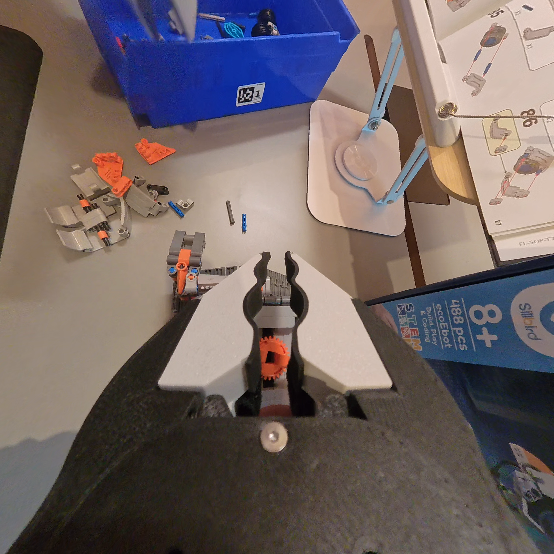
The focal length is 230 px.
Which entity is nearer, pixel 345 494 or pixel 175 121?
pixel 345 494

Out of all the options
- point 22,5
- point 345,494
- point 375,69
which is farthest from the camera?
point 375,69

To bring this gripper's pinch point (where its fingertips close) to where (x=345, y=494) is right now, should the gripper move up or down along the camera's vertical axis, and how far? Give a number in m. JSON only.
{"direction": "down", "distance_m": 0.054}

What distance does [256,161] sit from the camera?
1.088 ft

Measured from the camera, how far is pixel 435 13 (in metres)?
0.20

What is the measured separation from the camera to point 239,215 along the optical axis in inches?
12.00

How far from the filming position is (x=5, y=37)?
26.2 cm

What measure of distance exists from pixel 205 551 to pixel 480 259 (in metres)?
0.52

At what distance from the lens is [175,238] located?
19.1cm

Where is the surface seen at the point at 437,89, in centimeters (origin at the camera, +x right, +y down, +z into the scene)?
(12.5, -14.6, 18.1)

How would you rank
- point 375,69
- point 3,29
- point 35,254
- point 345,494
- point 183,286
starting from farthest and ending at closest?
point 375,69 > point 3,29 > point 35,254 > point 183,286 > point 345,494

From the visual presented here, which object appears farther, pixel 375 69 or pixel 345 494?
pixel 375 69

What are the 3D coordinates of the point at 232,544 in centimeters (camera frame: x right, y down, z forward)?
(-0.7, 4.2, 3.7)

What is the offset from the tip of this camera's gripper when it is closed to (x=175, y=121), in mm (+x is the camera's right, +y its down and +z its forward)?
(-133, -188, 150)

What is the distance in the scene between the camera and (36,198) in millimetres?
248

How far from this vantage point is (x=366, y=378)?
65 mm

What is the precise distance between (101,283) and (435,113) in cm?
34.4

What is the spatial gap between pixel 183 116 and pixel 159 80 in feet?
0.19

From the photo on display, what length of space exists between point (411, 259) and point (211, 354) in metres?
0.37

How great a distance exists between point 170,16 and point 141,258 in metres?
0.36

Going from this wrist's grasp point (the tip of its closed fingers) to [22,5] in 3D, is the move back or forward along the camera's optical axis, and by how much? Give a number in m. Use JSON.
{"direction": "forward", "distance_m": 0.142}

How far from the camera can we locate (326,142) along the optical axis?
1.213ft

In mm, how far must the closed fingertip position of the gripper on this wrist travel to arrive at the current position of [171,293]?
164

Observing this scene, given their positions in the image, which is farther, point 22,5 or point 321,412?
point 22,5

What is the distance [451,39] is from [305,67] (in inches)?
7.12

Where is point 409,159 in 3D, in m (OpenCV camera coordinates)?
(0.148, -0.131, 0.260)

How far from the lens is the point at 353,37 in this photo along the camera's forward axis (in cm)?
30.0
